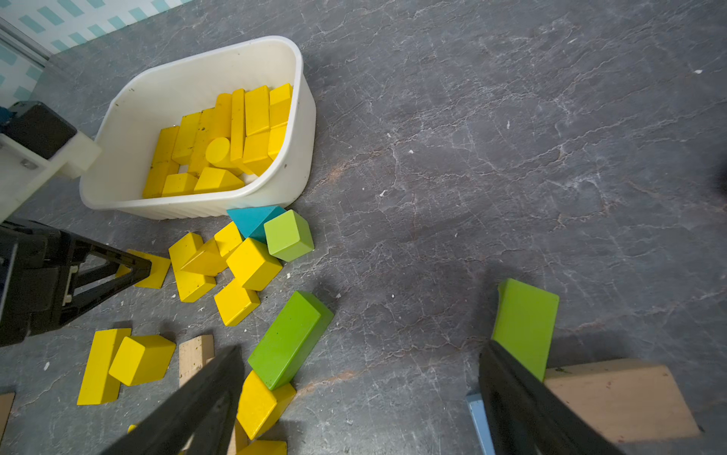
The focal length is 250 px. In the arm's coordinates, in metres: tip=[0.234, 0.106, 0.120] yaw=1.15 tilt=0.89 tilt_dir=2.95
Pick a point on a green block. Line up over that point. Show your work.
Green block: at (291, 337)
Where the gripper would land: (398, 349)
Error right in the picture: about -0.077 m
Error up in the picture: about 0.007 m
Picture right, in the arm's axes = (cos(yaw), sin(yaw)) = (cos(1.15), sin(1.15)) = (0.408, 0.913)
Picture up, in the arm's axes = (-sin(yaw), cos(yaw)) = (-0.913, 0.408)
Move = error right * picture right + error up * picture up = -0.077 * (0.408, 0.913) + 0.007 * (-0.913, 0.408) = (-0.038, -0.067) m
Goal = tip + move = (0.234, 0.106) + (-0.038, -0.067) = (0.196, 0.039) m
Distance to move = sqrt((-0.038)^2 + (-0.067)^2) = 0.077 m
Already lined up (within 0.02 m)? 0.077 >= 0.02, so no
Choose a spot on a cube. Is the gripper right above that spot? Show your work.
Cube: at (289, 237)
Where the gripper would land: (398, 349)
Error right in the picture: about -0.084 m
Error up in the picture: about 0.080 m
Picture right, in the arm's axes = (cos(yaw), sin(yaw)) = (cos(1.15), sin(1.15)) = (0.408, 0.913)
Picture up, in the arm's axes = (-sin(yaw), cos(yaw)) = (-0.913, 0.408)
Move = error right * picture right + error up * picture up = -0.084 * (0.408, 0.913) + 0.080 * (-0.913, 0.408) = (-0.107, -0.044) m
Goal = tip + move = (0.234, 0.106) + (-0.107, -0.044) = (0.127, 0.062) m
Distance to move = sqrt((-0.107)^2 + (-0.044)^2) = 0.116 m
Lined up (within 0.02 m)? 0.116 >= 0.02, so no
